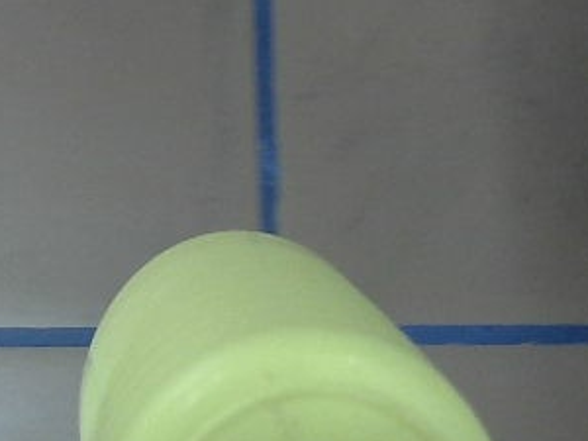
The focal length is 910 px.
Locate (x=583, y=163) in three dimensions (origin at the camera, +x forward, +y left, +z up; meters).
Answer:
(0.457, -0.140, 0.028)

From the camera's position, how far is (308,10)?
45.6 cm

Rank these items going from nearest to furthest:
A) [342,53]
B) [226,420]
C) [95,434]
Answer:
[226,420], [95,434], [342,53]

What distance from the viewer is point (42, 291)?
460mm

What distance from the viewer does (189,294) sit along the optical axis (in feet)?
0.523

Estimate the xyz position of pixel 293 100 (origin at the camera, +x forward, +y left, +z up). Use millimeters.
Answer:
(457, 1, 60)

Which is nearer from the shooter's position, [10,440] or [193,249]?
[193,249]

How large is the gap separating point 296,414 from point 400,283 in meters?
0.341

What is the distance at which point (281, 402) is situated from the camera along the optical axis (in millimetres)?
122

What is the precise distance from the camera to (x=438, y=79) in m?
0.457

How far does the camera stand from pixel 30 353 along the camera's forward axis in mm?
461

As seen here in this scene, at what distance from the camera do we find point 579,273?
0.459 meters

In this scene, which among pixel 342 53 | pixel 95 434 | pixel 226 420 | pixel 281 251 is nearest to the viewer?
pixel 226 420

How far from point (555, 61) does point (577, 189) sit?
2.48 inches

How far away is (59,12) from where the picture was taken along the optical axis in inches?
17.99

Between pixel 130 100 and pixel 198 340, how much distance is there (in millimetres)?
340

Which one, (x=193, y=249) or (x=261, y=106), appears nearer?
(x=193, y=249)

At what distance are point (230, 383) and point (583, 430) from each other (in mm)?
377

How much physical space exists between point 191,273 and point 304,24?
306mm

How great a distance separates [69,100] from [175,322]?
33.3 cm

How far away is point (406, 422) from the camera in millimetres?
125

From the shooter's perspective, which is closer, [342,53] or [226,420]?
[226,420]

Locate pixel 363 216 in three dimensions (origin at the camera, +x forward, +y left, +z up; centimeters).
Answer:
(45.9, -3.4, 0.2)
